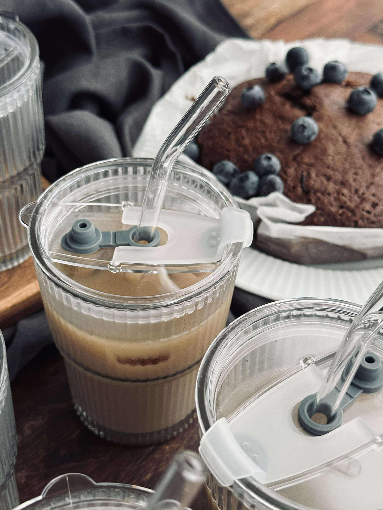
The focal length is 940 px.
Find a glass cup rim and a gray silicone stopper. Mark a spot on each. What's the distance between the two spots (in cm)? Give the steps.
Glass cup rim: at (112, 298), depth ≈ 38.1 cm
Gray silicone stopper: at (100, 239), depth ≈ 40.1 cm
Gap in the image plane ≈ 2.5 cm
Depth gap = 40.1 - 38.1 = 2.0 cm
Total distance = sqrt(gap in the image plane^2 + depth gap^2) = sqrt(2.5^2 + 2.0^2) = 3.2 cm
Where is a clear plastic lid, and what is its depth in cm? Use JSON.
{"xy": [116, 217], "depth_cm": 42.3}
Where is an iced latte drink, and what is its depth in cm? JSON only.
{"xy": [129, 303], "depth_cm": 37.3}
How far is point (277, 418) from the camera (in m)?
0.355
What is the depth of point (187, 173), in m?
0.429
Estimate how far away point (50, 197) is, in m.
0.408
